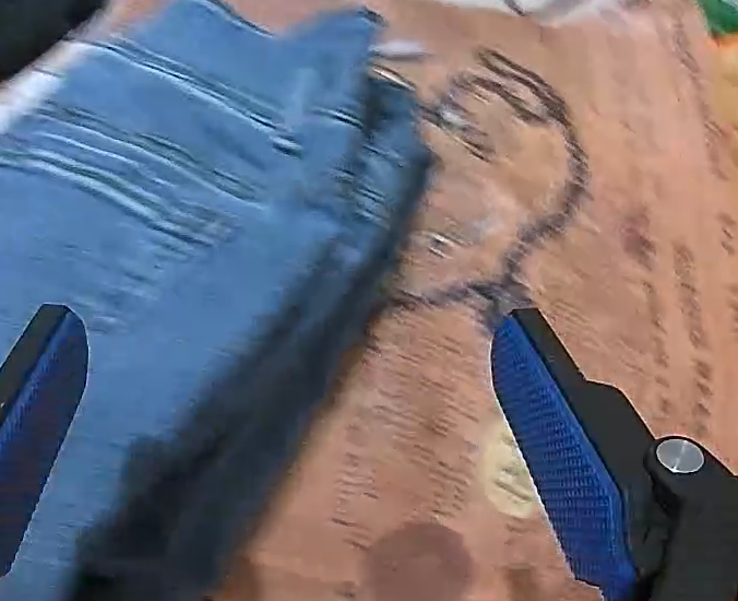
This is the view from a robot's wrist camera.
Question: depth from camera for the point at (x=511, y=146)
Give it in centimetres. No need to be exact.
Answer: 35cm.

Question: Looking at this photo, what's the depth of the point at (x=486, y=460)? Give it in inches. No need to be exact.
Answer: 10in.

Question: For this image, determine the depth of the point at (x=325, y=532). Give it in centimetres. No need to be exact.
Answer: 21cm.

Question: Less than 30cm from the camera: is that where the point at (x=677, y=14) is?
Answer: No.

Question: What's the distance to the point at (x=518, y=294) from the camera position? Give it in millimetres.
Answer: 293mm.

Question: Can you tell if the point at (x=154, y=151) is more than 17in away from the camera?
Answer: No.

